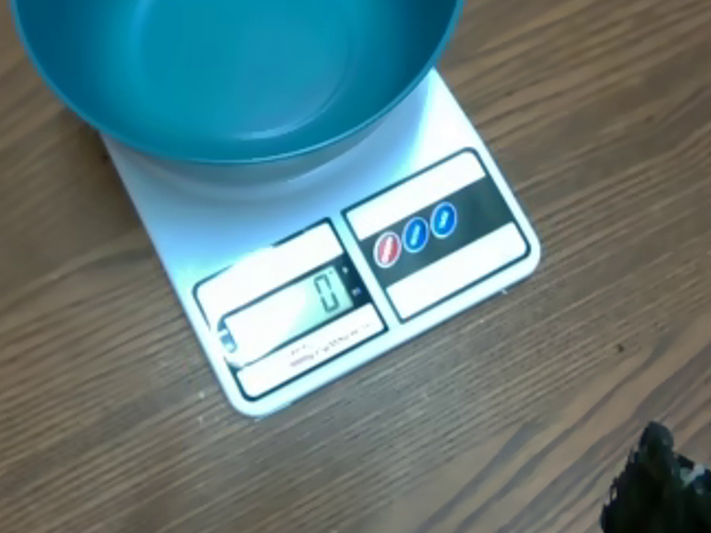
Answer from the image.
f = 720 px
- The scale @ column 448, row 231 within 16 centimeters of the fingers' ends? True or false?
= False
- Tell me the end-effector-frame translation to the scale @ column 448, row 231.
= 7.0 centimeters to the right, 6.8 centimeters down, 21.2 centimeters forward
